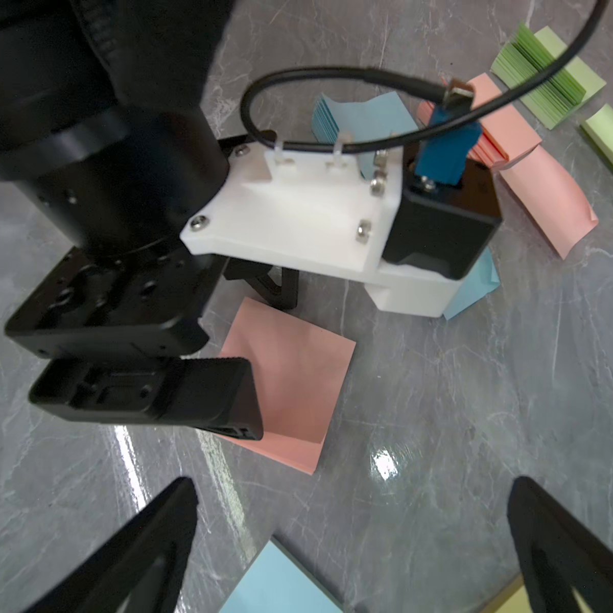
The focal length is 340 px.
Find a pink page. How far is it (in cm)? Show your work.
Location: (539, 180)
Edges: (523, 158), (581, 237)
Apparent size = sqrt((581 - 523)^2 + (237 - 158)^2) = 98 px
True size ≈ 7.6 cm
Distance from the camera = focal length * true size / apparent size = 340 * 7.6 / 98 = 26.4 cm
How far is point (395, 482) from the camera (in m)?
0.20
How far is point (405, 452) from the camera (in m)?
0.21
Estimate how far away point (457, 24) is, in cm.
32.3
